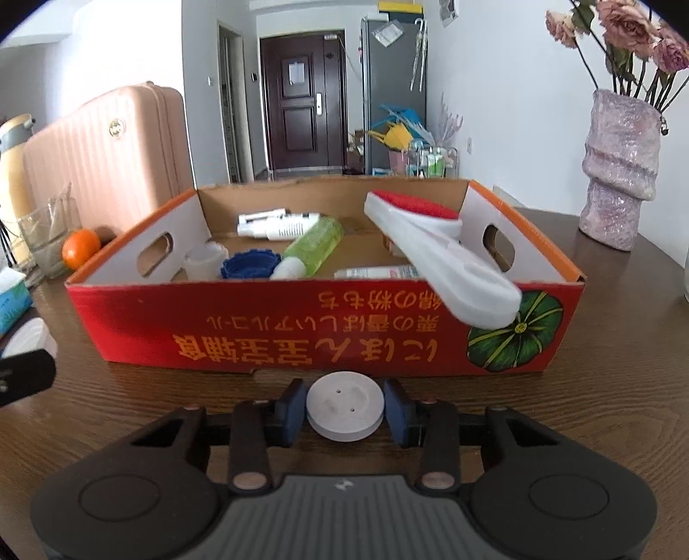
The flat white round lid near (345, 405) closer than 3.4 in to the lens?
no

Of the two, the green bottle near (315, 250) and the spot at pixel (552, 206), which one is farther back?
the spot at pixel (552, 206)

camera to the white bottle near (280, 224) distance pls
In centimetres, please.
34.0 cm

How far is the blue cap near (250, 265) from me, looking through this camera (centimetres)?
27.7 cm

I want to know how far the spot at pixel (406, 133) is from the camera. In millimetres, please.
2166 mm

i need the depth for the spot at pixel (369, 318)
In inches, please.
6.2 in

